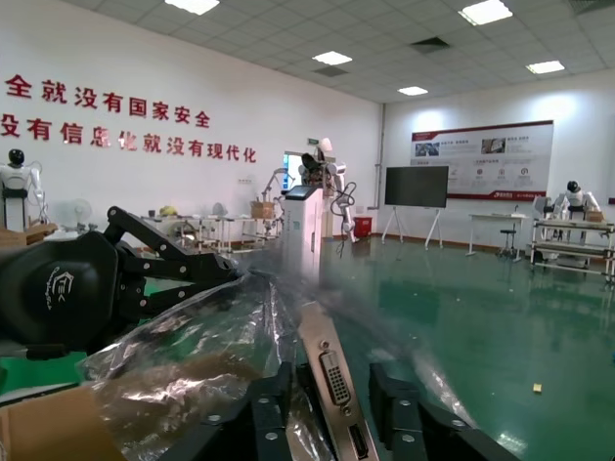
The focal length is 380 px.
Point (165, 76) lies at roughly 5.8 m from the camera.
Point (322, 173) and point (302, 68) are 3.4 m apart.
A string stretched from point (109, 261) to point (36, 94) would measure 5.9 m.
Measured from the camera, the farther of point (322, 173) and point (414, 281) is point (414, 281).
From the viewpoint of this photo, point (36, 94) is 4.8 m away.
